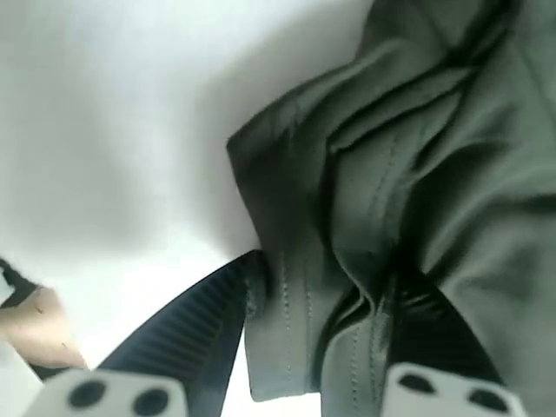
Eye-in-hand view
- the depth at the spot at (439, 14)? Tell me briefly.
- The spot at (439, 14) sits 90 mm from the camera.
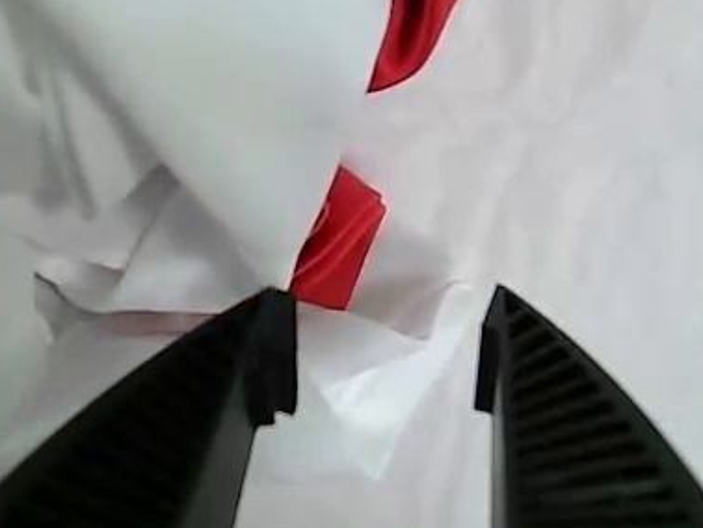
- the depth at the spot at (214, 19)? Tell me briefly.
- The spot at (214, 19) sits 96 mm from the camera.
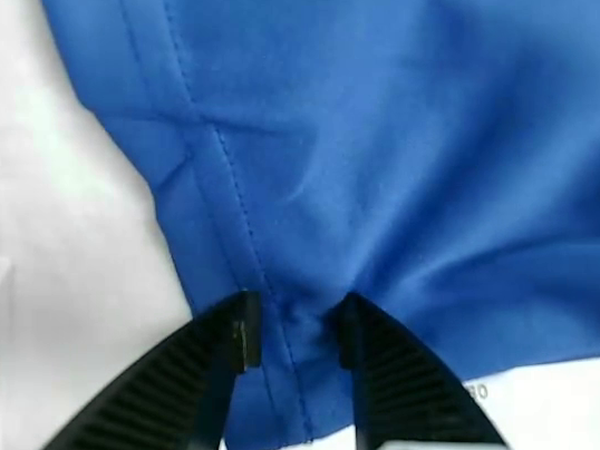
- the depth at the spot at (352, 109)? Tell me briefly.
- The spot at (352, 109) sits 116 mm from the camera.
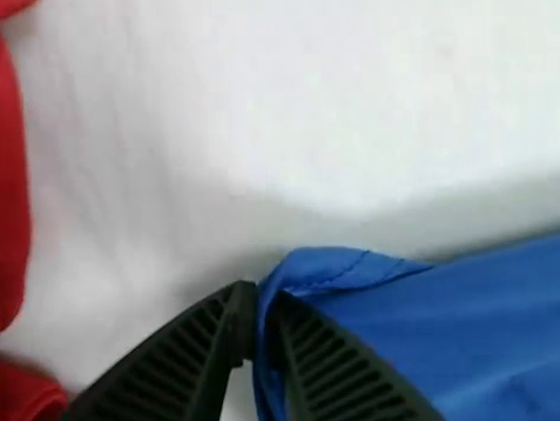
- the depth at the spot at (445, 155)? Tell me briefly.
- The spot at (445, 155) sits 126 mm from the camera.
